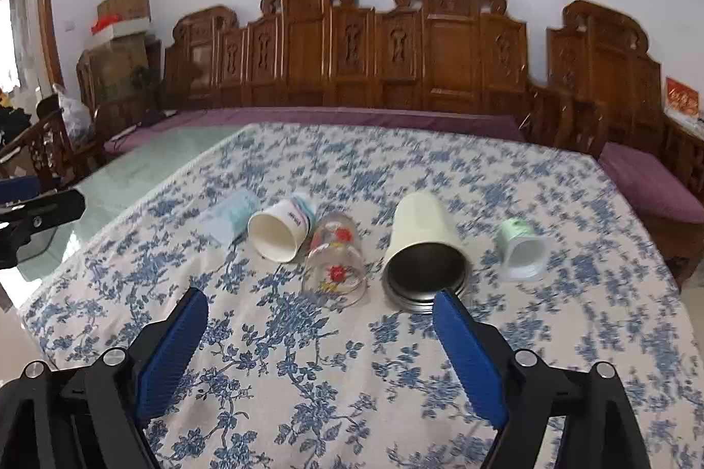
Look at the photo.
* **the white paper cup at [278, 229] grasp width:** 9 centimetres
* **the small green-and-white cup at [521, 245] or the pale blue plastic cup at [232, 214] farther away:** the pale blue plastic cup
* **the white paper cup at [278, 229] camera range:** 38 centimetres
